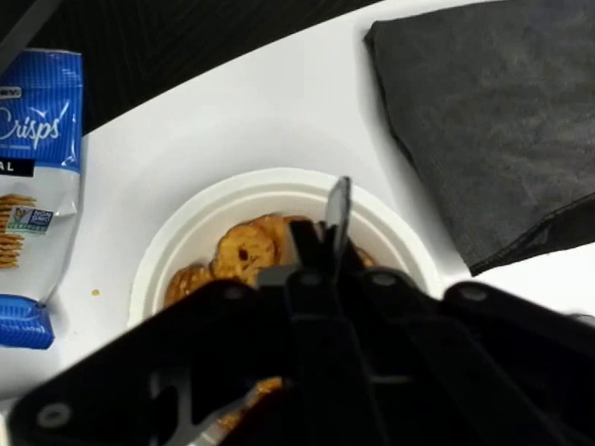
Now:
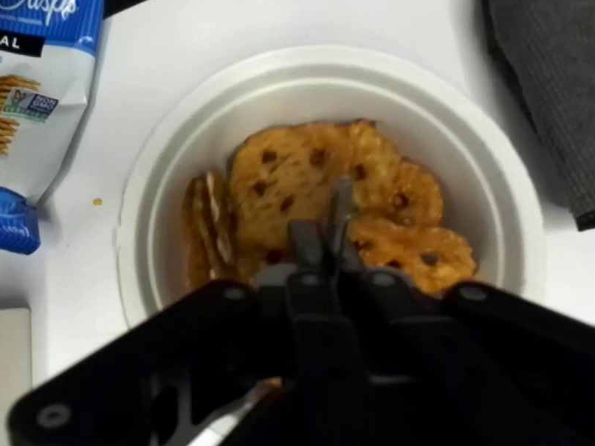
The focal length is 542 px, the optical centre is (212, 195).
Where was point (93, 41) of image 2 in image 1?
[76, 160]
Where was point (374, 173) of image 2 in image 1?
hidden
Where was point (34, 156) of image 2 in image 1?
[40, 265]
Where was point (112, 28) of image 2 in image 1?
[90, 143]
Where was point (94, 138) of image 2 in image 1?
[87, 239]
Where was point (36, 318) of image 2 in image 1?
hidden
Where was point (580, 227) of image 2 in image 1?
[472, 273]
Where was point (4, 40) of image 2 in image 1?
[0, 165]
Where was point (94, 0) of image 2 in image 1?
[74, 126]
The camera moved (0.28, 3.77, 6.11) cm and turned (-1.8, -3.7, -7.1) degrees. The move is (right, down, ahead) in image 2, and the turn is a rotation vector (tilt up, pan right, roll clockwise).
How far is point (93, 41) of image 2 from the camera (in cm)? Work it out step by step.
Match in image 1: (76, 160)
Lens distortion: small
With the camera's turn undone = (76, 160) rotated by (1.8, 3.7, 7.1) degrees = (119, 129)
Disparity in y = 129 - 41 = 88 px
Pixels from centre = 129 - 195 = -66 px
Depth = (focal length × move down - pixels from centre × move ahead) / disparity = (542 × 3.77 - (-66) × 6.11) / 88 = (2043.34 - (-403.26)) / 88 = 2446.6 / 88 = 27.8 cm
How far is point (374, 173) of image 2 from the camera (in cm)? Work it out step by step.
Match in image 1: hidden, so can't triangulate
Depth ≈ 21.2 cm
